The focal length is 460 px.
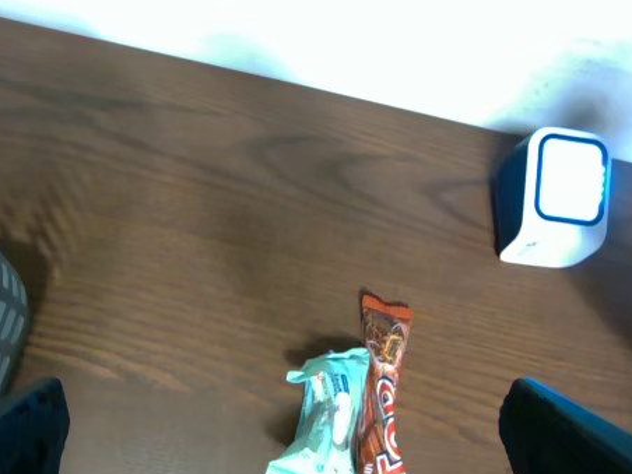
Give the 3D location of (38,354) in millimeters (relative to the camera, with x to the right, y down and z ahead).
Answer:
(-239, 101, 371)

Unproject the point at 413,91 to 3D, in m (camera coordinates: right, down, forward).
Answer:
(0.109, -0.164, 0.523)

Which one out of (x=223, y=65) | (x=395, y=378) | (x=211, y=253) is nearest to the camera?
(x=395, y=378)

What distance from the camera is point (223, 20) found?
0.464 metres

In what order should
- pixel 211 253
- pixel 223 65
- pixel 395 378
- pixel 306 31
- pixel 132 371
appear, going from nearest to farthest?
pixel 132 371 < pixel 395 378 < pixel 211 253 < pixel 306 31 < pixel 223 65

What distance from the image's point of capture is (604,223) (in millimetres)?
457

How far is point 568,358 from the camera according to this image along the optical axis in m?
0.468

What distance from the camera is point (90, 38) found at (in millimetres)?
502

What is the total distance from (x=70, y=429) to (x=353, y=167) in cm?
36.9

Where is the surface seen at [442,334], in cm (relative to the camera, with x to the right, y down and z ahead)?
(12.2, 9.5, 45.1)

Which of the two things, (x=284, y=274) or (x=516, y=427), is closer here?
(x=516, y=427)

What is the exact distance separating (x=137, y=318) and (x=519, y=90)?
0.455 m

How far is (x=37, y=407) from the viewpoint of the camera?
84mm

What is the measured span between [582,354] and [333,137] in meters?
0.341

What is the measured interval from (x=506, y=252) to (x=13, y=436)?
47.7 centimetres

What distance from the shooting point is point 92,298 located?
398 mm

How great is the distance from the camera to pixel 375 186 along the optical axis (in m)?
0.501

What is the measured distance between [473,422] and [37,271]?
1.391 ft

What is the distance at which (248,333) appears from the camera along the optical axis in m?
0.414

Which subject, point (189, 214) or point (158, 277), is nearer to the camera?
point (158, 277)

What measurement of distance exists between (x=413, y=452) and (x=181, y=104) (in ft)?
1.378

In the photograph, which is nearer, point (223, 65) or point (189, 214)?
point (189, 214)

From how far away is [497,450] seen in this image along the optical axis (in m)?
0.420
